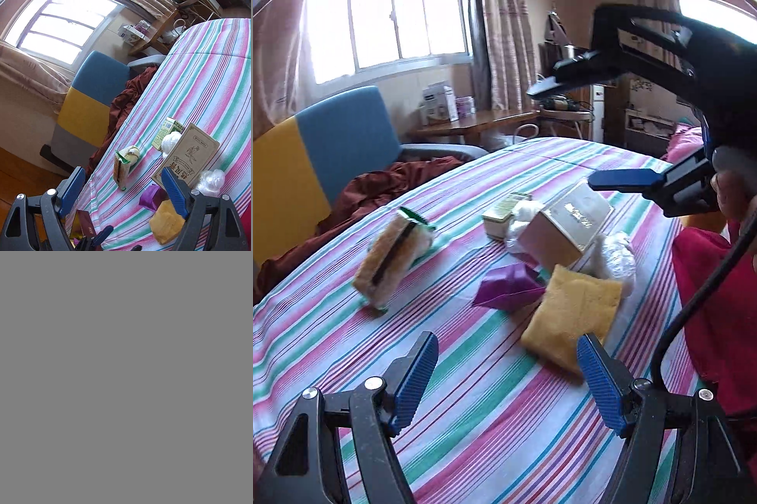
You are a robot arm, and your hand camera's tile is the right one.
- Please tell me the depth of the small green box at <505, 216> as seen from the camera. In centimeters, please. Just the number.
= 26.7
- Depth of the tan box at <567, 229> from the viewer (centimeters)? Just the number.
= 19.1
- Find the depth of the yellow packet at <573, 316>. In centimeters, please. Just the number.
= 15.1
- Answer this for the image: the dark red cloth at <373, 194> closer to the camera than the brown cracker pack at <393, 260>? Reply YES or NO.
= NO
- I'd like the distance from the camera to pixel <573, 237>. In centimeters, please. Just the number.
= 19.0
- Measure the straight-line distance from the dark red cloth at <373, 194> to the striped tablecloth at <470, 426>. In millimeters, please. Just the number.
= 575
